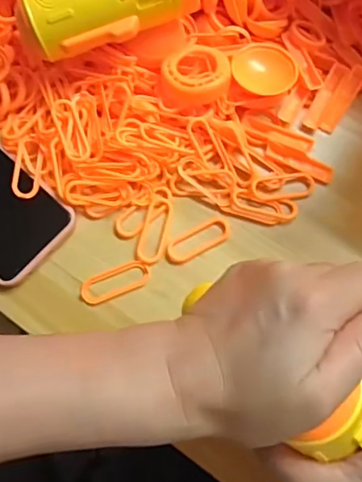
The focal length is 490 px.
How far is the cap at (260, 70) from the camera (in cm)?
41.3
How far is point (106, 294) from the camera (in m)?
0.378
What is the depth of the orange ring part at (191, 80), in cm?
40.5
